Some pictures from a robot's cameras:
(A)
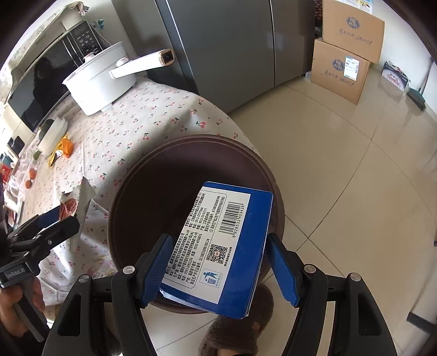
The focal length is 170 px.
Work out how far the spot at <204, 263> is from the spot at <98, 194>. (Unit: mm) 238
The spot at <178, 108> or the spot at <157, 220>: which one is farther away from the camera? spot at <157, 220>
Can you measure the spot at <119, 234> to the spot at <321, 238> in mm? 502
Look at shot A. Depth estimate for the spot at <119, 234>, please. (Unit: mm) 228
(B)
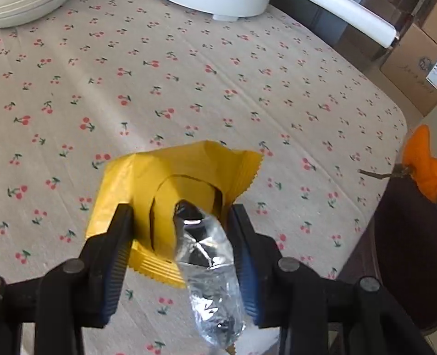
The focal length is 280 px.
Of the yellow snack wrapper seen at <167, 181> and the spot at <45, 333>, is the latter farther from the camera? nope
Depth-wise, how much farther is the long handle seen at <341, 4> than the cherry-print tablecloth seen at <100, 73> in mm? 80
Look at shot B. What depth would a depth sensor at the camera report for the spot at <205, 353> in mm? 170
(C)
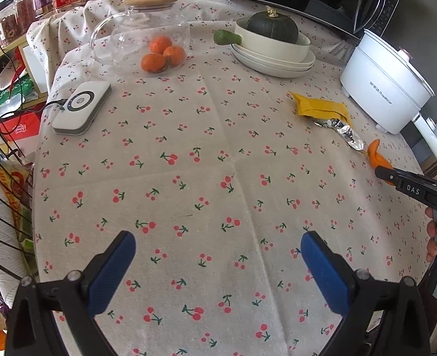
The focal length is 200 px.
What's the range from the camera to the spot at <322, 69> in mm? 409
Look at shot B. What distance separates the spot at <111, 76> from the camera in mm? 260
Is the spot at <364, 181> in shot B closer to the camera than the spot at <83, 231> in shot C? nope
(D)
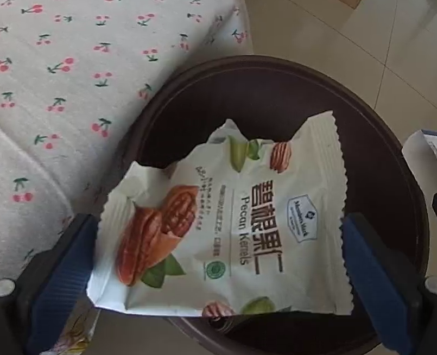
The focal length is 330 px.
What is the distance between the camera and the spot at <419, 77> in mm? 945
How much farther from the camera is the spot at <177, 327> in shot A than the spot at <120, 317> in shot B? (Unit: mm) 201
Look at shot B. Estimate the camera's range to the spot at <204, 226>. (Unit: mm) 92
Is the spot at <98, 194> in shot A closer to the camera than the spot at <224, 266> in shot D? nope
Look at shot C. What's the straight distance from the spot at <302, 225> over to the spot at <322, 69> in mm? 436
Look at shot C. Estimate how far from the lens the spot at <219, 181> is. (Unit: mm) 202
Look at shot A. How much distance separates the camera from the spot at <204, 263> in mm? 96
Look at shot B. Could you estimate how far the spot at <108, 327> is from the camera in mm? 167
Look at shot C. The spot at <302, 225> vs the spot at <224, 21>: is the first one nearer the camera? yep
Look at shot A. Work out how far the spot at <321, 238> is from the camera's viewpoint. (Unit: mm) 416
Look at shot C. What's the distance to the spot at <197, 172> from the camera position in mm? 202
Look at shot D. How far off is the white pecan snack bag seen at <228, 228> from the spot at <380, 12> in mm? 1328
